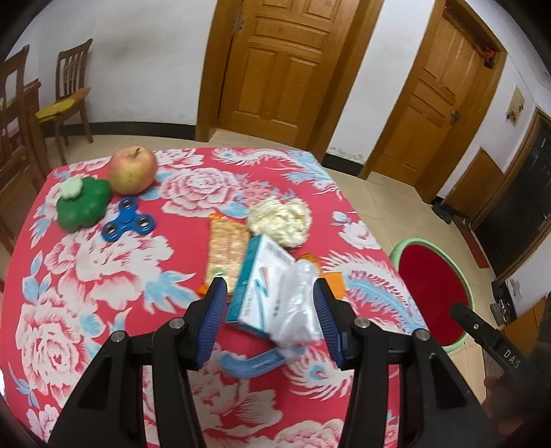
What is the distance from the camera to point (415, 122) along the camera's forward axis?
1.403 metres

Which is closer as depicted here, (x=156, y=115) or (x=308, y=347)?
(x=308, y=347)

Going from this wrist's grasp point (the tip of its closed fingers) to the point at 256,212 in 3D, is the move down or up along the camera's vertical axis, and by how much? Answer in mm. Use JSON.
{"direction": "up", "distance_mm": 51}

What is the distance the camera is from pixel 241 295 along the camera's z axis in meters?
0.159

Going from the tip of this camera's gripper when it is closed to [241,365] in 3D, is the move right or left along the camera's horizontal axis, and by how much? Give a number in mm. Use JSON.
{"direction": "left", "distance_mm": 25}

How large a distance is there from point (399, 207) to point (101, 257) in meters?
1.846

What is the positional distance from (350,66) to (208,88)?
96.1 centimetres

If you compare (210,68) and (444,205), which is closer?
(210,68)

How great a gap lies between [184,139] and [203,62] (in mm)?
618

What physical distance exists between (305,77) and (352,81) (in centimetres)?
37.2

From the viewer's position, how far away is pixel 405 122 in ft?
4.648

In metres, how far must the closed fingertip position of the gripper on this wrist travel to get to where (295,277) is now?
0.046

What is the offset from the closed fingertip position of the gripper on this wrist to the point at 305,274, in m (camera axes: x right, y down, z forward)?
(0.027, 0.004, 0.039)

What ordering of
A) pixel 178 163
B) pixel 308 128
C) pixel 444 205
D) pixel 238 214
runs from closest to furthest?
1. pixel 238 214
2. pixel 178 163
3. pixel 308 128
4. pixel 444 205

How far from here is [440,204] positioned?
174.6 cm

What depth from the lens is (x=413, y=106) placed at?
1288 mm

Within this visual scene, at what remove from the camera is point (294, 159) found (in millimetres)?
404

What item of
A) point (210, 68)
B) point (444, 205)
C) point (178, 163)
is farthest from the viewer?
point (444, 205)

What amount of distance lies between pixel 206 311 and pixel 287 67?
1672 millimetres

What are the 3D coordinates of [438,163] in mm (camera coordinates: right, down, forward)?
(1676, -652, 1579)

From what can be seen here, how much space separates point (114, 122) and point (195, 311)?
1.943 meters

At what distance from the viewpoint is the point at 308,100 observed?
1.401 m

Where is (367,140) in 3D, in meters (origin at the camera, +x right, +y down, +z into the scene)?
(0.721, -0.662, 1.397)

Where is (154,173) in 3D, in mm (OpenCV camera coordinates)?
(-157, -72, 243)

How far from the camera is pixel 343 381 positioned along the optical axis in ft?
0.508

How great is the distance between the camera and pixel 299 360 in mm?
165

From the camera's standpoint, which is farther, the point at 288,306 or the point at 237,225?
the point at 237,225
